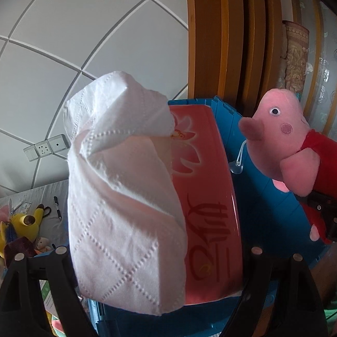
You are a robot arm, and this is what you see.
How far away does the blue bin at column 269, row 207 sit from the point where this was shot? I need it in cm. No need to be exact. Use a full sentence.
The blue bin at column 269, row 207 has a depth from the camera of 33 centimetres.
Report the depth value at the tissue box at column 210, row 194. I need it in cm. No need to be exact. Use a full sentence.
The tissue box at column 210, row 194 sits 10 centimetres from the camera.
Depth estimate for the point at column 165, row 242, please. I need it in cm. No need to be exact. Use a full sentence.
The distance between the camera and the point at column 165, row 242 comes out to 6 centimetres.
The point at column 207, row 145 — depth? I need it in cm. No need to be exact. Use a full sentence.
The scene depth at the point at column 207, row 145 is 12 centimetres.
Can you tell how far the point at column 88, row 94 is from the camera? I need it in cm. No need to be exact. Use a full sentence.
The point at column 88, row 94 is at a depth of 9 centimetres.
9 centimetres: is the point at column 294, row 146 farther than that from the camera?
Yes.
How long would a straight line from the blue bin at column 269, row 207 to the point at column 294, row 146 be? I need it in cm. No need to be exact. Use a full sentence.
In the real scene, the blue bin at column 269, row 207 and the point at column 294, row 146 are separated by 25 centimetres, point to point.
